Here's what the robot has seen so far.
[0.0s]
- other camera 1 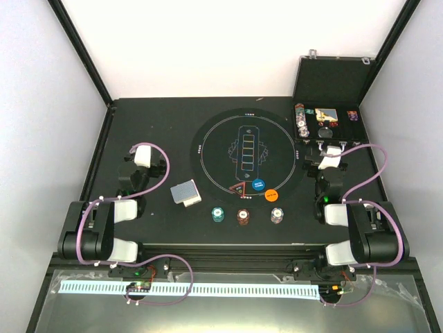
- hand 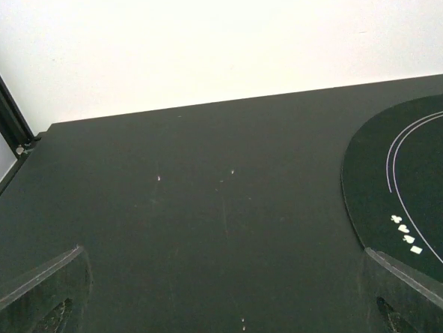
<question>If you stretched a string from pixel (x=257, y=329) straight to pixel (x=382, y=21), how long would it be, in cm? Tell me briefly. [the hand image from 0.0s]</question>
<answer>Going straight from pixel (x=257, y=329) to pixel (x=382, y=21) covers 45.6 cm.</answer>
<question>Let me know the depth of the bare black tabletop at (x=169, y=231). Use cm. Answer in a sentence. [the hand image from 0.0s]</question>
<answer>The range from the camera to the bare black tabletop at (x=169, y=231) is 27.6 cm.</answer>
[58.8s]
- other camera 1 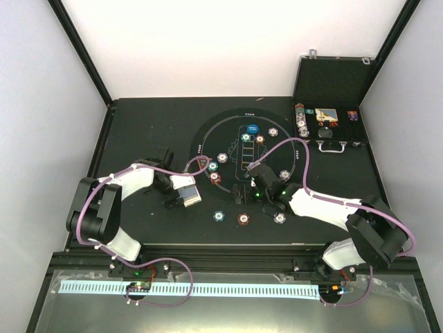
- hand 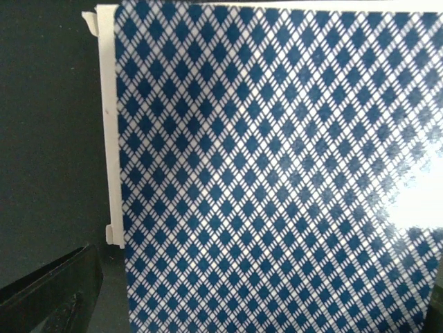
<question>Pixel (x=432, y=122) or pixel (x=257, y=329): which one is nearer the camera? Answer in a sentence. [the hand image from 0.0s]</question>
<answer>Between pixel (x=432, y=122) and pixel (x=257, y=329), the one more in the foreground is pixel (x=257, y=329).</answer>
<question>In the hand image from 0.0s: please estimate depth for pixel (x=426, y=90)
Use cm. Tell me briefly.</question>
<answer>Judging by eye, pixel (x=426, y=90) is 45.5 cm from the camera.</answer>
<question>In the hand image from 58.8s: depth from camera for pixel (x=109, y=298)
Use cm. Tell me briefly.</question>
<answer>Judging by eye, pixel (x=109, y=298) is 10.3 cm from the camera.</answer>
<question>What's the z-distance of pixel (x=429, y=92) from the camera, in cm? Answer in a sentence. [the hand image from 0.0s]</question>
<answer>From where the picture was taken, pixel (x=429, y=92) is about 44.9 cm away.</answer>
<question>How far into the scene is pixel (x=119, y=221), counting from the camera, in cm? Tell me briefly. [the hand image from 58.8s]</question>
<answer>The camera sees pixel (x=119, y=221) at a depth of 7.7 cm.</answer>
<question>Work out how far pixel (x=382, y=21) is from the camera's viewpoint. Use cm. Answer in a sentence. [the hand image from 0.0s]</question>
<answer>The estimated depth of pixel (x=382, y=21) from the camera is 43.3 cm.</answer>
